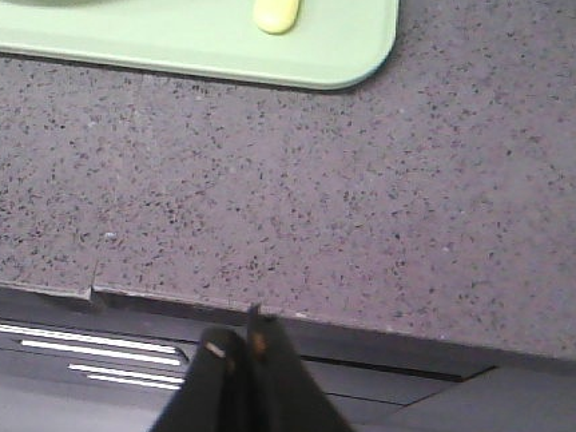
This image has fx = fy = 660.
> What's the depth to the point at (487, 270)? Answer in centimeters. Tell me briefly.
Relative to the camera, the point at (487, 270) sits at a depth of 30.4 cm.
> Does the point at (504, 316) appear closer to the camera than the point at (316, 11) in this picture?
yes
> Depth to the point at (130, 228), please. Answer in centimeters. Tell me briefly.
Measured from the camera, the point at (130, 228) is 30.5 cm away.
